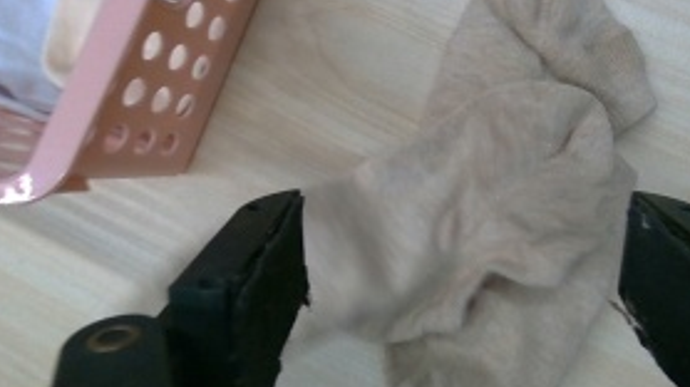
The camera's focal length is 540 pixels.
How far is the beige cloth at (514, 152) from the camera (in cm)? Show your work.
Physical size ≈ 15.5 cm
Edge pixels: (385, 364), (604, 7)
Size in pixels = √((604 − 385)² + (364 − 7)²) = 419 px
Distance from the camera = focal length × physical size ÷ size in pixels = 540 × 15.5 ÷ 419 = 20.0 cm
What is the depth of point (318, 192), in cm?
20.8
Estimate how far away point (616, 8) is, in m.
0.197
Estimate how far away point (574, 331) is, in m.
0.197
